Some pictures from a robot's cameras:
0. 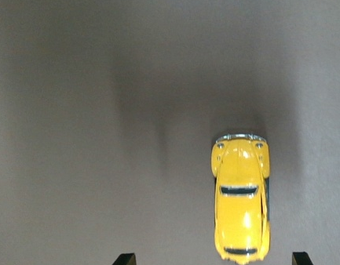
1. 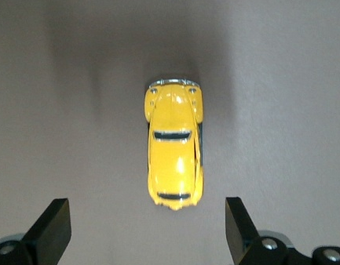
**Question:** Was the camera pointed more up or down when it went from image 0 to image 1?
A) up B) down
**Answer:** B

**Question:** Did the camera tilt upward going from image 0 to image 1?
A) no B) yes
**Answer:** A

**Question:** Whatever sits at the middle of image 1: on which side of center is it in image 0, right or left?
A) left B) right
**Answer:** B

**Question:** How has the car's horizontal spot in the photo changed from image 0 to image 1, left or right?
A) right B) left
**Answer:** B

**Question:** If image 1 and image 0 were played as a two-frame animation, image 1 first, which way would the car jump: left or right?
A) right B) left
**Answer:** A

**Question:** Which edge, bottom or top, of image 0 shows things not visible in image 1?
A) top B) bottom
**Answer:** A

